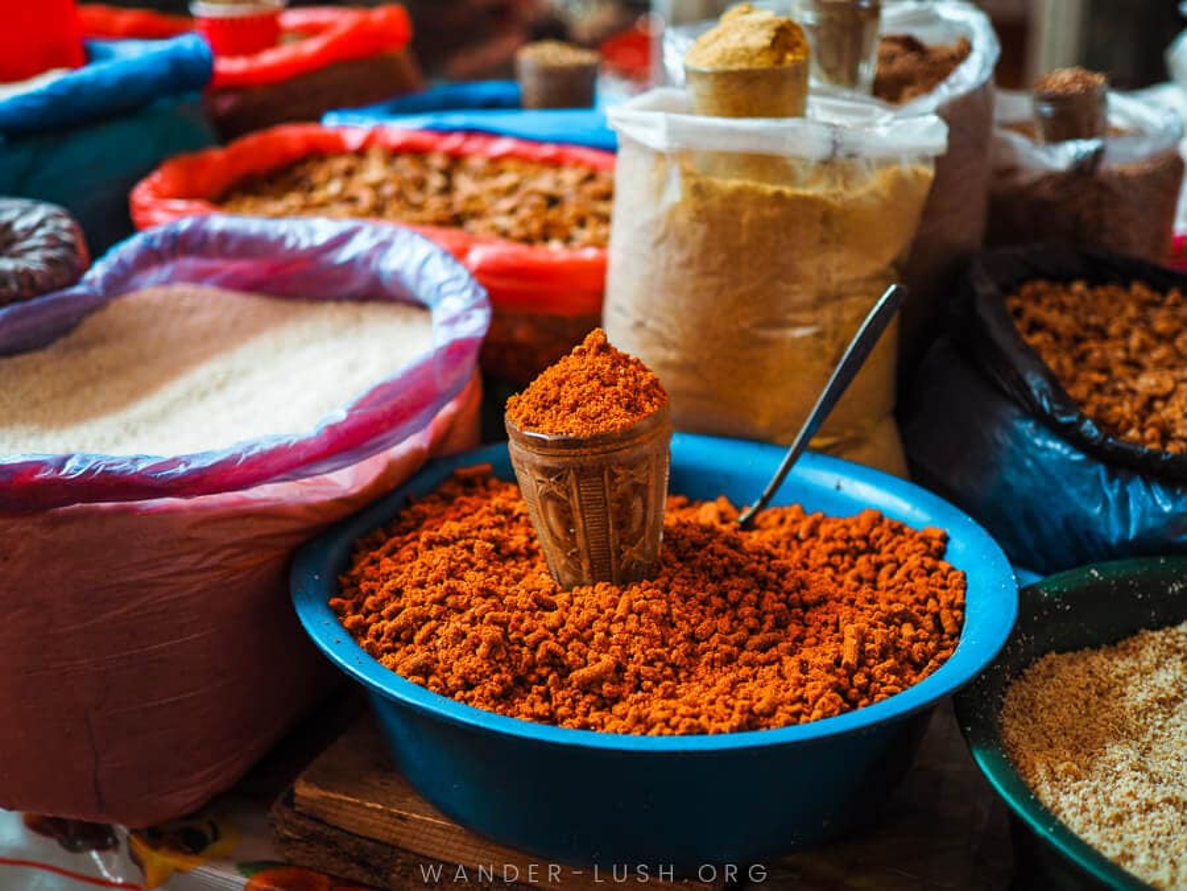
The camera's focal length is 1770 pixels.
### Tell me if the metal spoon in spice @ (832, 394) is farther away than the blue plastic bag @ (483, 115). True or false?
false

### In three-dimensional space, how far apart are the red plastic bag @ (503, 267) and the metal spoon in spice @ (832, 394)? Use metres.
around 0.336m

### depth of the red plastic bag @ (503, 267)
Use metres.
around 1.314m

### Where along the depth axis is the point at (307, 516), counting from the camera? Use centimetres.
around 105.5cm

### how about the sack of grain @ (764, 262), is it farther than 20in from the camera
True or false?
true

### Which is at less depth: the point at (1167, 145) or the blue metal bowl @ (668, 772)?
the blue metal bowl @ (668, 772)

